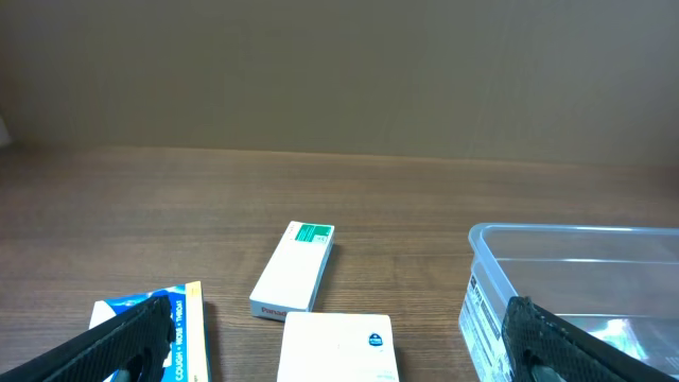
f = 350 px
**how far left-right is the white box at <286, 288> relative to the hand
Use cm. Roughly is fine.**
5 to the left

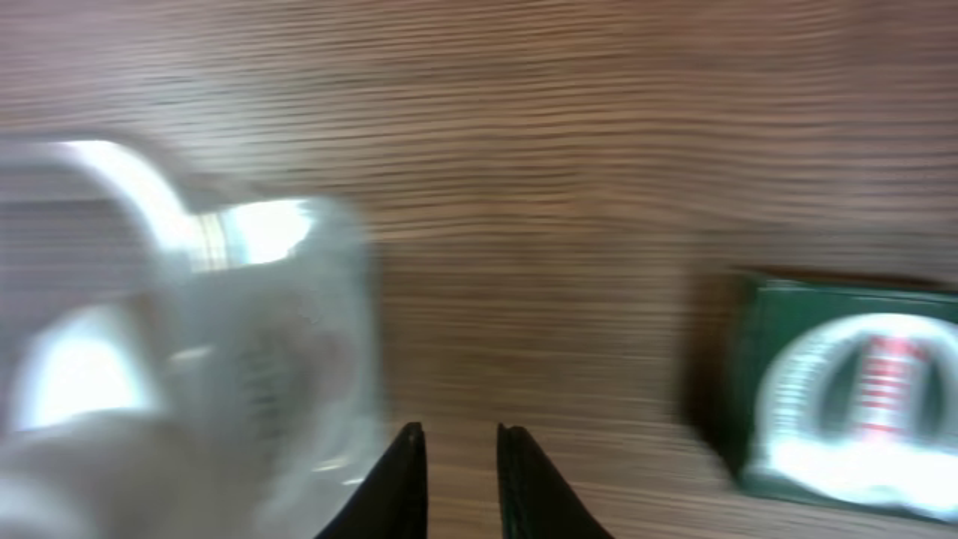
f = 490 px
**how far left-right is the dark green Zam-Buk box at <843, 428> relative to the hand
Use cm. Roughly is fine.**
10 to the right

